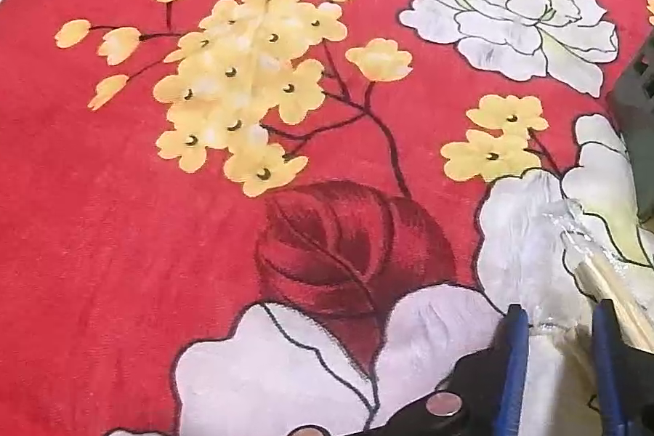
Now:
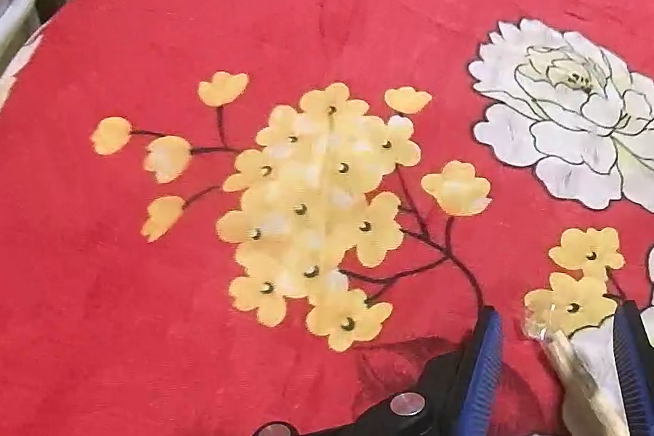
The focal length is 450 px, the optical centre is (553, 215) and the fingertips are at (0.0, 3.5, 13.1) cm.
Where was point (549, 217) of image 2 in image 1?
[469, 84]
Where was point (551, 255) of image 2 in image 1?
[469, 115]
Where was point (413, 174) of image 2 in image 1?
[338, 47]
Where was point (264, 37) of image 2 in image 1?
out of view
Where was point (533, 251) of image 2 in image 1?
[451, 111]
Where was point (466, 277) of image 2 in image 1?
[383, 131]
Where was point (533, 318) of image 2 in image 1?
[449, 165]
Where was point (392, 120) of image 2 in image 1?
[322, 6]
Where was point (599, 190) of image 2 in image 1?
[521, 66]
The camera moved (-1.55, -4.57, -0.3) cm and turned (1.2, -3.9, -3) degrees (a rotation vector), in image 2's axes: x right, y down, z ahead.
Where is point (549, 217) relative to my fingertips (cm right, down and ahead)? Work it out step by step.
Same point in image 1: (469, 84)
Lens distortion: small
With the camera's turn undone = (469, 84) rotated by (-1.2, 3.9, 3) degrees = (507, 92)
Parallax in y = 92 − 217 = -125 px
Pixels from centre = 92 − 215 = -123 px
Depth = (focal length × move down − pixels from centre × move ahead) ÷ parallax = (450 × (-4.57) − (-123) × (-0.3)) ÷ (-125) = (-2056.5 − 36.9) ÷ (-125) = -2093.4 ÷ (-125) = 16.7 cm
Right of the camera = (x − centre x) × depth ÷ focal length = (549 − 553) × 16.7 ÷ 450 = -0.1 cm
Down from the camera = (y − centre y) × depth ÷ focal length = (217 − 215) × 16.7 ÷ 450 = 0.1 cm
From the fingertips = (right, down, depth) − fingertips = (-0.1, 0.1, 16.7) − (0.0, 3.5, 13.1) = (-0.1, -3.4, 3.6) cm
Between the fingers? no
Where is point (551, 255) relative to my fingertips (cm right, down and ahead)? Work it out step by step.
Same point in image 1: (469, 115)
Lens distortion: small
With the camera's turn undone = (469, 115) rotated by (-1.2, 3.9, 3) degrees = (506, 122)
Parallax in y = 122 − 255 = -133 px
Pixels from centre = 122 − 215 = -93 px
Depth = (focal length × move down − pixels from centre × move ahead) ÷ parallax = (450 × (-4.57) − (-93) × (-0.3)) ÷ (-133) = (-2056.5 − 27.9) ÷ (-133) = -2084.4 ÷ (-133) = 15.7 cm
Right of the camera = (x − centre x) × depth ÷ focal length = (551 − 553) × 15.7 ÷ 450 = -0.1 cm
Down from the camera = (y − centre y) × depth ÷ focal length = (255 − 215) × 15.7 ÷ 450 = 1.4 cm
From the fingertips = (right, down, depth) − fingertips = (-0.1, 1.4, 15.7) − (0.0, 3.5, 13.1) = (-0.1, -2.1, 2.6) cm
Between the fingers? no
